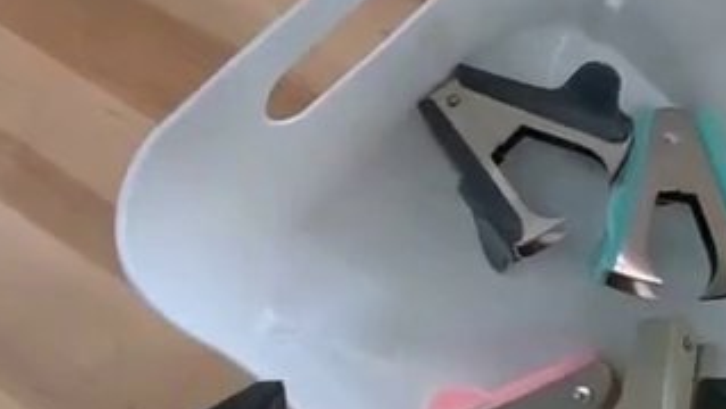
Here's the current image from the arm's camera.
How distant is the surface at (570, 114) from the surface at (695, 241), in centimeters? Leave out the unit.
4.7
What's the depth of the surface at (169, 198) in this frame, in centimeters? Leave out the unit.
14.5
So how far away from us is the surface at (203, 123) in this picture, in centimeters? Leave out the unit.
14.2
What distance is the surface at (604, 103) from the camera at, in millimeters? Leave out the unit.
180
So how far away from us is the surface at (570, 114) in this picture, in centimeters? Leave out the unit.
18.4
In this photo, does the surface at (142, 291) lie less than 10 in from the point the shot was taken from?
yes
